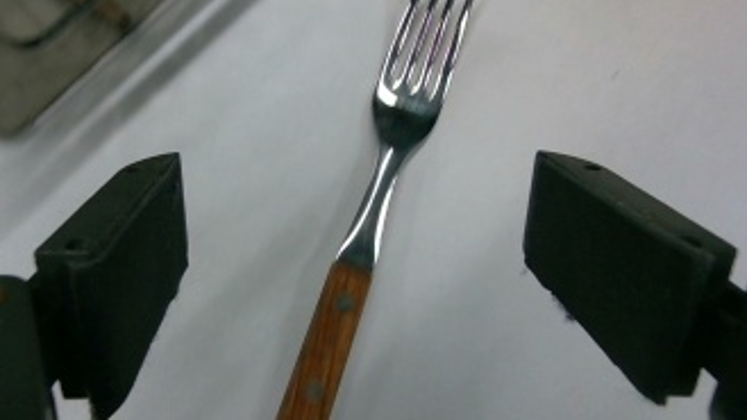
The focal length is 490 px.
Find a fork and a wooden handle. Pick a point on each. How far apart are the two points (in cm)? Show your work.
Fork: pixel (416, 73), depth: about 17.6 cm
Wooden handle: pixel (309, 393), depth: about 15.0 cm
Gap across the image: about 10.8 cm
Depth gap = 17.6 - 15.0 = 2.6 cm
Distance = sqrt(gap across the image^2 + depth gap^2) = sqrt(10.8^2 + 2.6^2) = 11.1 cm
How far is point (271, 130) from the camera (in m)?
0.17
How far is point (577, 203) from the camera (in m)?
0.08
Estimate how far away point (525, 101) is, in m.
0.17
